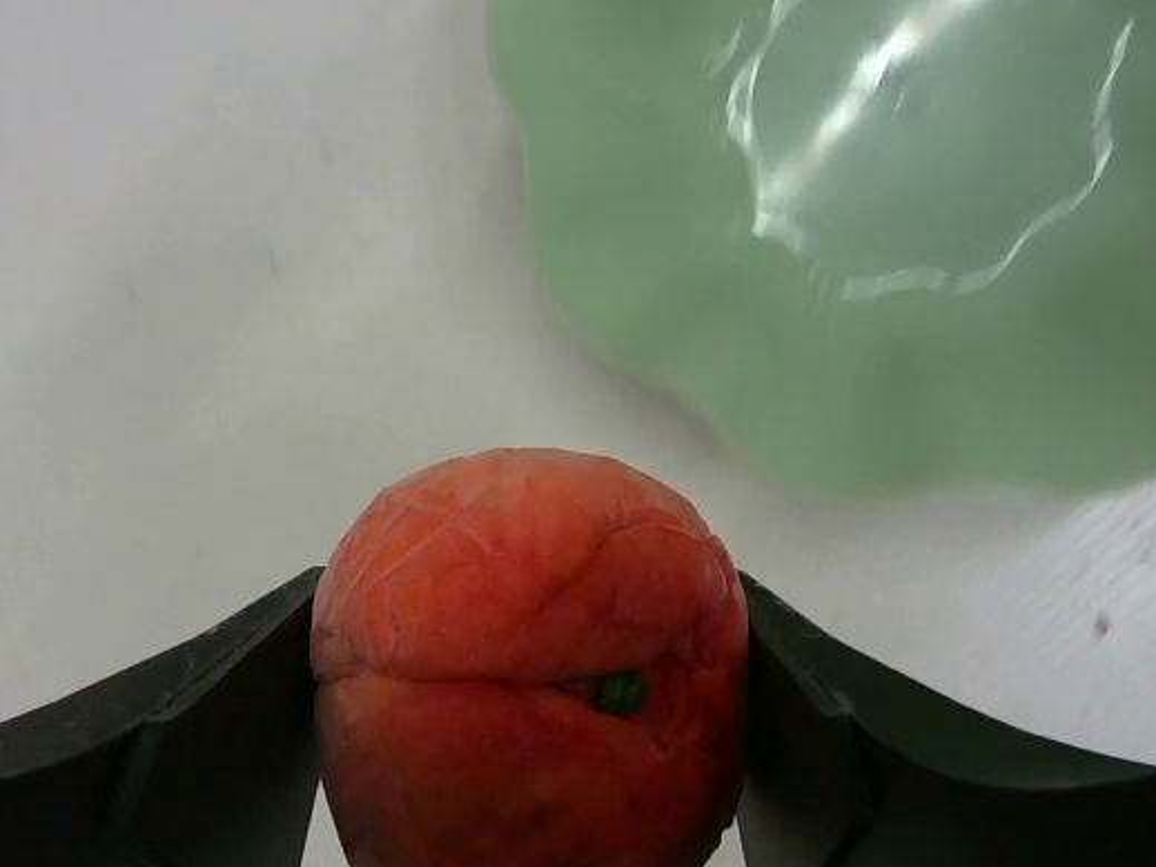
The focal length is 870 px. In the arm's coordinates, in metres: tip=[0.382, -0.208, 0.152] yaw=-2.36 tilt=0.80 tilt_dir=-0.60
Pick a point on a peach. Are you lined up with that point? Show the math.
Peach: at (533, 616)
Spot straight below the gripper: (525, 590)
Offset right in the picture ≈ 0.013 m
Offset up in the picture ≈ 0.008 m (measured in the arm's xy plane; from this camera angle, the point appears below the landing spot)
Picture right, in the arm's axes = (cos(yaw), sin(yaw)) = (cos(-2.36), sin(-2.36)) = (-0.710, -0.704)
Picture up, in the arm's axes = (-sin(yaw), cos(yaw)) = (0.704, -0.710)
Move = offset right * picture right + offset up * picture up = 0.013 * (-0.710, -0.704) + 0.008 * (0.704, -0.710) = (-0.004, -0.015) m
New position = tip + move = (0.382, -0.208) + (-0.004, -0.015) = (0.378, -0.223) m
Length of the move = sqrt((-0.004)^2 + (-0.015)^2) = 0.016 m
Lined up (within 0.02 m)? 0.016 < 0.02, so yes
